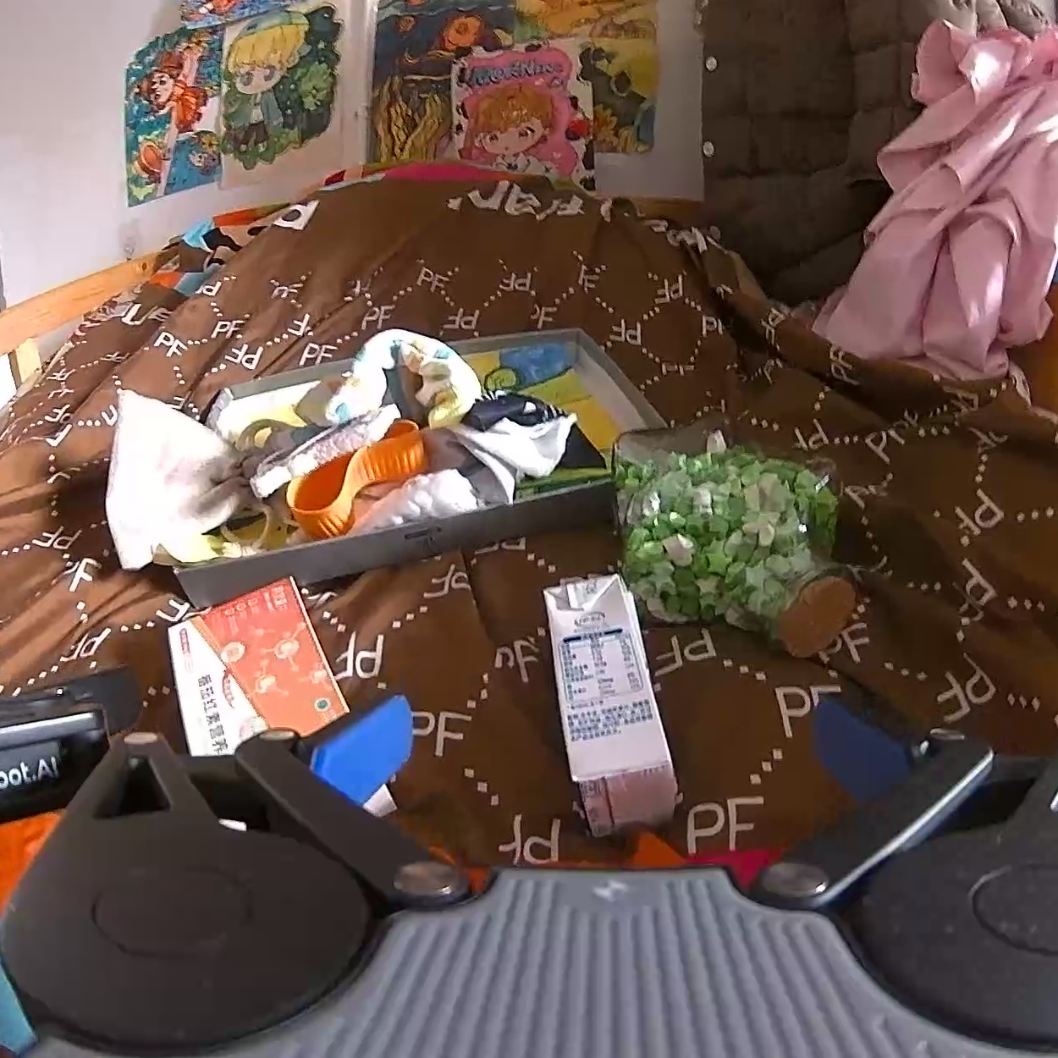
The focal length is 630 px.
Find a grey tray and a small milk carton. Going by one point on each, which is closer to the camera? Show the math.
Grey tray: at (403, 542), depth ≈ 37.5 cm
Small milk carton: at (610, 695), depth ≈ 25.4 cm
Compare the depths: 25.4 < 37.5
Closer to the camera: small milk carton
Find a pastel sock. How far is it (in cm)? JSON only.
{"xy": [453, 381], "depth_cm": 38.0}
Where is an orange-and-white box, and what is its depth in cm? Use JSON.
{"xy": [255, 665], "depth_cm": 25.7}
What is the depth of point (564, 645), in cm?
27.8
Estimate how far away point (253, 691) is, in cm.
24.6
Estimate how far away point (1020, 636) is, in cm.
24.9
